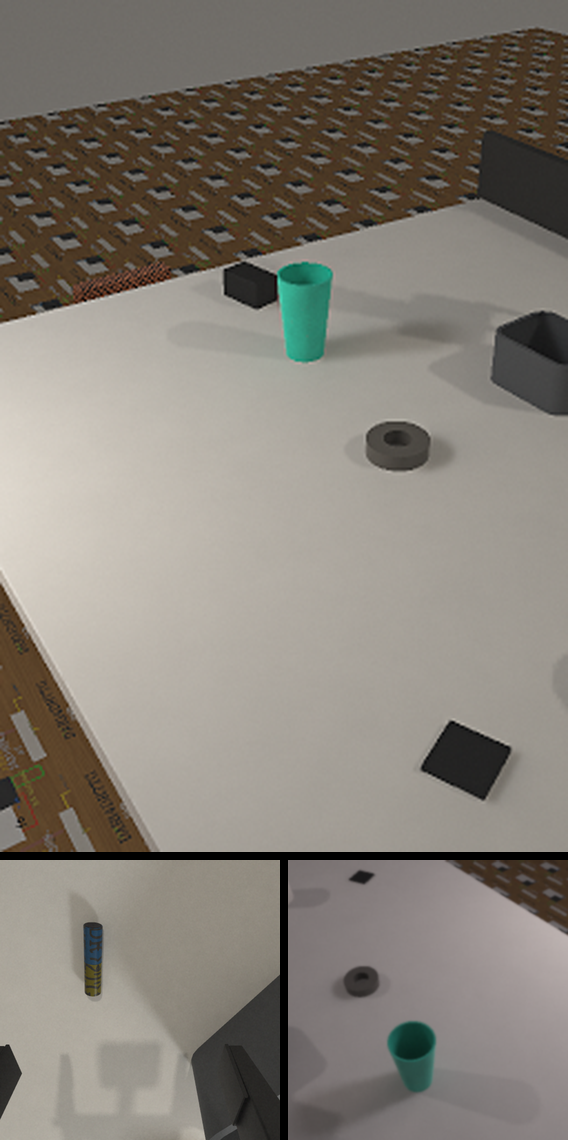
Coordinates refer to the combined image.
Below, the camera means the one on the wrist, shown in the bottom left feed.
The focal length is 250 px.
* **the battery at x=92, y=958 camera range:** 14.2 cm
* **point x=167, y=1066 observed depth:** 20.5 cm
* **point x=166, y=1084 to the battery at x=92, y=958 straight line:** 13.4 cm
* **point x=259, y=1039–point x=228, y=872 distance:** 9.2 cm
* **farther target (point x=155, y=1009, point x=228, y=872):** point x=155, y=1009
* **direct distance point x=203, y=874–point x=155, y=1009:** 8.7 cm
